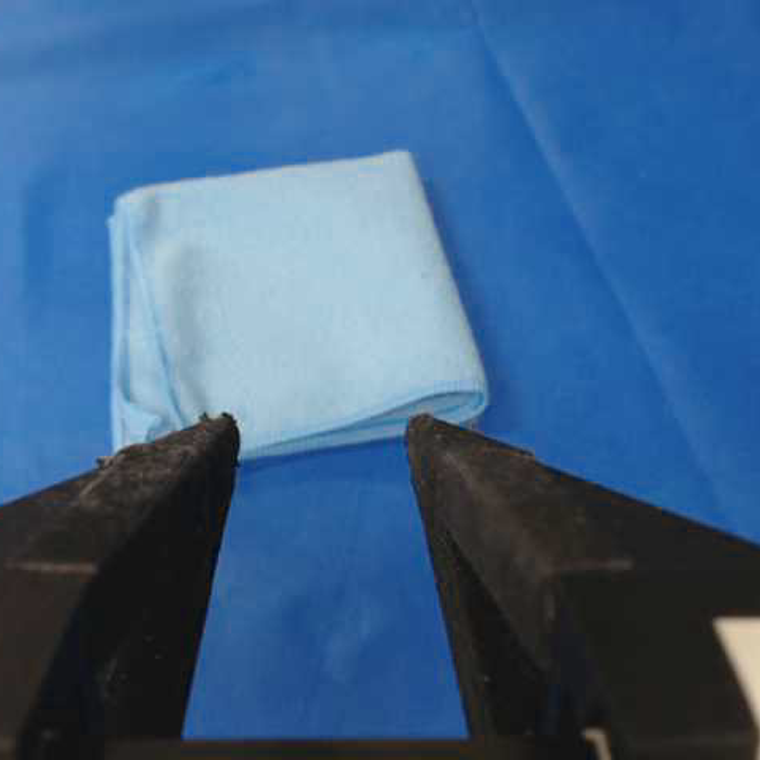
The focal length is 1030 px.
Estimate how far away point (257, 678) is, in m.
0.361
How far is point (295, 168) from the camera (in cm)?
48.7
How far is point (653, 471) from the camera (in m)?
0.402
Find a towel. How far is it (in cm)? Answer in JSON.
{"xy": [285, 296], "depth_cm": 44.2}
